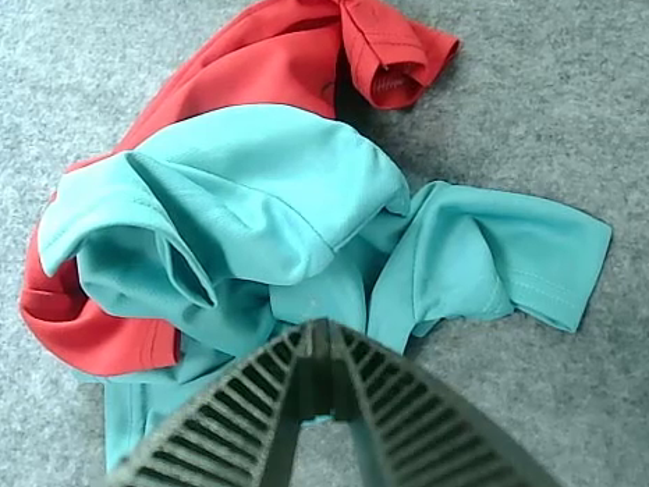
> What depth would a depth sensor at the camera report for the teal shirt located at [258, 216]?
9.9 inches
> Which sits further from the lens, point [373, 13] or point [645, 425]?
point [373, 13]
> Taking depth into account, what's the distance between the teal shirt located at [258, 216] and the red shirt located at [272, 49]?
3.6 inches
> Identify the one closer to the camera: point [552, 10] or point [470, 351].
point [470, 351]
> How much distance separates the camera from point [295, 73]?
11.4 inches
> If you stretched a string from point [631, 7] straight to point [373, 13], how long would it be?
5.8 inches
